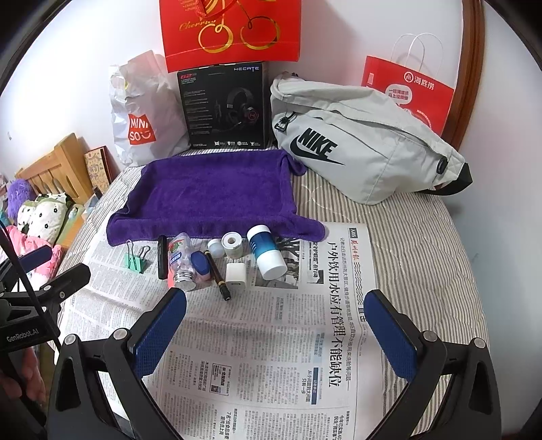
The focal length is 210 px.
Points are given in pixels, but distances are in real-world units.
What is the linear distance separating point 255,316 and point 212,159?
0.35m

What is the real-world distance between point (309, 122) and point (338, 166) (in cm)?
11.5

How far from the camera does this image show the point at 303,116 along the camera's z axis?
0.41 meters

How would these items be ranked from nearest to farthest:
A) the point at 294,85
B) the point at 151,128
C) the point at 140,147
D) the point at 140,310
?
the point at 140,310
the point at 294,85
the point at 151,128
the point at 140,147

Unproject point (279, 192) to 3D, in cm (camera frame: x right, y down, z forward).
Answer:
(0.9, -7.3, 39.4)

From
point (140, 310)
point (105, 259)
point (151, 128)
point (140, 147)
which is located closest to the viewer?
point (140, 310)

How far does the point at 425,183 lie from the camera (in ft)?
0.99

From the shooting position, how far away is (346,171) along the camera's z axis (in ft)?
1.16

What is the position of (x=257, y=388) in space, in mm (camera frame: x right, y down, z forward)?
(-20, 181, 187)

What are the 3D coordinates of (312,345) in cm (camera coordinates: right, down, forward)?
(4.3, 13.6, 21.8)

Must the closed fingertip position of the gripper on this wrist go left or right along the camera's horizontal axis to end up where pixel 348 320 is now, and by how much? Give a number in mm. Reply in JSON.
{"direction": "right", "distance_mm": 92}

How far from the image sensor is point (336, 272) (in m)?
0.29

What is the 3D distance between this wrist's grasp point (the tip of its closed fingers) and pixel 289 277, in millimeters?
162

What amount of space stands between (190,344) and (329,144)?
0.39m

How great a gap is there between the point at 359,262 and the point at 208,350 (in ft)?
0.79

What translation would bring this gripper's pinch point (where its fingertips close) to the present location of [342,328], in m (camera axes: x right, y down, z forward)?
(0.080, 0.081, 0.092)

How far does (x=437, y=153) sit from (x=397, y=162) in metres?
0.08

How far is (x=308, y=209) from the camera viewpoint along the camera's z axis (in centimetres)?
37.5

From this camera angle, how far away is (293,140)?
1.392 feet

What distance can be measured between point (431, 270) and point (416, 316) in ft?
0.32

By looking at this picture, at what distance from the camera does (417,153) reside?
0.26 metres

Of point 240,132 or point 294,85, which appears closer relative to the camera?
point 294,85

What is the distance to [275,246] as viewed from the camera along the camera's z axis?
0.29 m

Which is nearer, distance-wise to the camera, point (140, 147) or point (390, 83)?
point (390, 83)

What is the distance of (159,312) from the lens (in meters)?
0.08

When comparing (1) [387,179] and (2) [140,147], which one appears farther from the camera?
(2) [140,147]

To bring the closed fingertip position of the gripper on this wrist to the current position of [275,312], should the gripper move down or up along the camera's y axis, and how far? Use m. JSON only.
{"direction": "down", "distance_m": 0.068}
